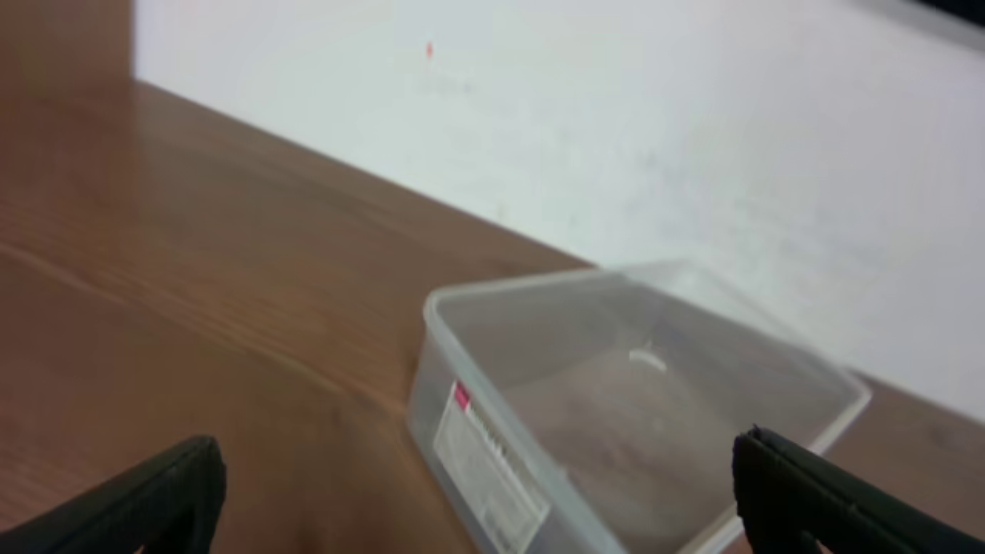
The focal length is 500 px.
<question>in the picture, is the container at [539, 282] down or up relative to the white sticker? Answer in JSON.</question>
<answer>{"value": "up"}</answer>
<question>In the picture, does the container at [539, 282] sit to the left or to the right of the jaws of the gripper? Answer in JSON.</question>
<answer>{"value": "right"}</answer>
